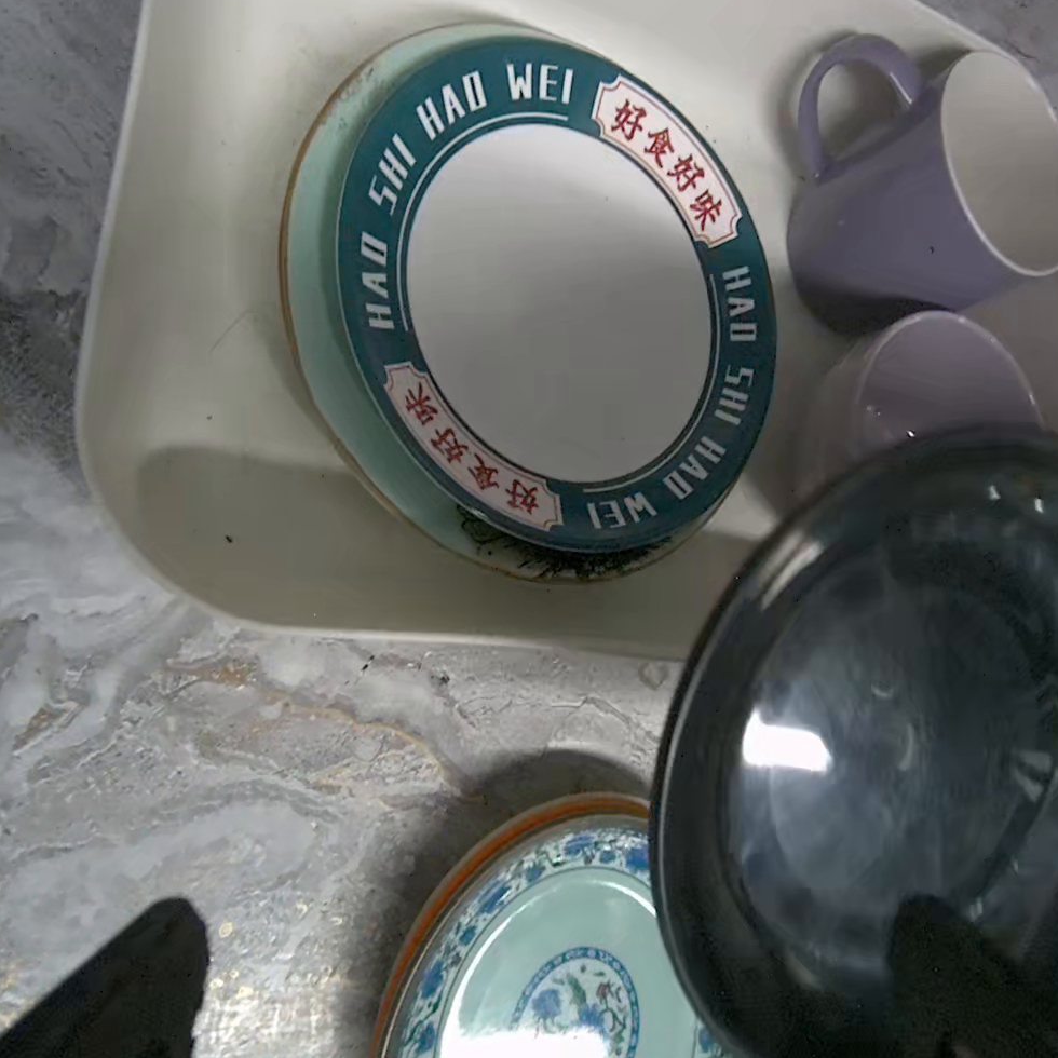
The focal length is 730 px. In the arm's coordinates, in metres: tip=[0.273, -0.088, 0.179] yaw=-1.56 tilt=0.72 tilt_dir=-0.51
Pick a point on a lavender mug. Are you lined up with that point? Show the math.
Lavender mug: pixel (939, 214)
Going straight down, the gripper lands at: (345, 761)
Gap right in the picture ≈ 0.200 m
Gap up in the picture ≈ 0.189 m
Picture right, in the arm's axes = (cos(yaw), sin(yaw)) = (cos(-1.56), sin(-1.56)) = (0.011, -1.000)
Picture up, in the arm's axes = (-sin(yaw), cos(yaw)) = (1.000, 0.011)
Move = gap right * picture right + gap up * picture up = 0.200 * (0.011, -1.000) + 0.189 * (1.000, 0.011) = (0.191, -0.198) m
Target = tip + move = (0.273, -0.088) + (0.191, -0.198) = (0.464, -0.286) m
Distance to move = sqrt(0.191^2 + (-0.198)^2) = 0.275 m
Lined up (within 0.02 m)? 0.275 >= 0.02, so no
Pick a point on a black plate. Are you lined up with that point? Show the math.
Black plate: pixel (904, 745)
Going straight down, the gripper lands at: (345, 761)
Gap right in the picture ≈ 0.120 m
Gap up in the picture ≈ 0.013 m
Picture right, in the arm's axes = (cos(yaw), sin(yaw)) = (cos(-1.56), sin(-1.56)) = (0.011, -1.000)
Picture up, in the arm's axes = (-sin(yaw), cos(yaw)) = (1.000, 0.011)
Move = gap right * picture right + gap up * picture up = 0.120 * (0.011, -1.000) + 0.013 * (1.000, 0.011) = (0.014, -0.120) m
Target = tip + move = (0.273, -0.088) + (0.014, -0.120) = (0.287, -0.208) m
Distance to move = sqrt(0.014^2 + (-0.120)^2) = 0.121 m
Lined up (within 0.02 m)? 0.121 >= 0.02, so no
